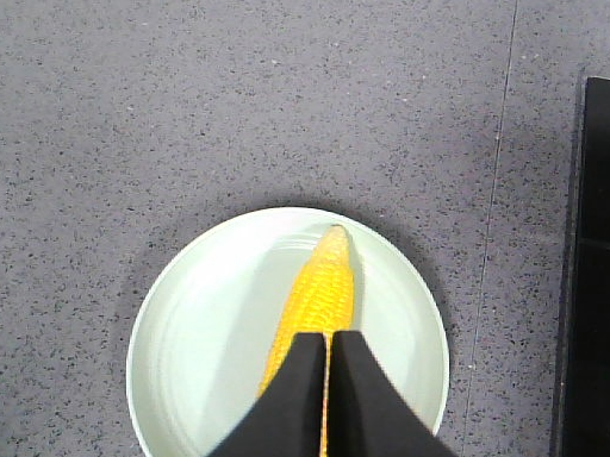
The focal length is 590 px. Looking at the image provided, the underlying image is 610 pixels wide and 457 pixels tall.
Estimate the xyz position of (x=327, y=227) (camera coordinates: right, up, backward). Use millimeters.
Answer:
(15, 0, -396)

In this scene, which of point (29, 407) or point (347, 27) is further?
point (347, 27)

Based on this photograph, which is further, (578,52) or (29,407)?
(578,52)

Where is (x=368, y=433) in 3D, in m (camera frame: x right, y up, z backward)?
(0.009, -0.028, -0.079)

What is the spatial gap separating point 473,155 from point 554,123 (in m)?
0.07

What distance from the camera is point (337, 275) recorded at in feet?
1.20

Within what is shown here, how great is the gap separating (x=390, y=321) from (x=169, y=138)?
0.21m

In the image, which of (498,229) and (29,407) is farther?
(498,229)

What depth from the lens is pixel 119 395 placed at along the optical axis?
1.255 feet

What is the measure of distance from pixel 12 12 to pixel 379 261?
0.36 m

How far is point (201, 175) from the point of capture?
433 millimetres

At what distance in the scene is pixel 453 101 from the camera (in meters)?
0.45

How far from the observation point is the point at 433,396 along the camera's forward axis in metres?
0.36

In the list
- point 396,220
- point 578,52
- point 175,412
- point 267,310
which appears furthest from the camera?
point 578,52

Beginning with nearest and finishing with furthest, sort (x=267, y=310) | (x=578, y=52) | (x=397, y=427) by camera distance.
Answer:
(x=397, y=427) → (x=267, y=310) → (x=578, y=52)

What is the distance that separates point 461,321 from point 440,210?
0.08 meters

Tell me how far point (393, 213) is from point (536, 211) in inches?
4.04

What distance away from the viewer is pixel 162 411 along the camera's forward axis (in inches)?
14.33

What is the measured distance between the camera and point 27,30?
48.1 centimetres

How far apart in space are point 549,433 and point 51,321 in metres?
0.33

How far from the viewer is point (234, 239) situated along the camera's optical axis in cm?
39.6

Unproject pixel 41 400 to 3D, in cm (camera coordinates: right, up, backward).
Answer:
(-16.6, -10.9, -38.3)

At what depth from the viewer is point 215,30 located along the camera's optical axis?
0.48 meters
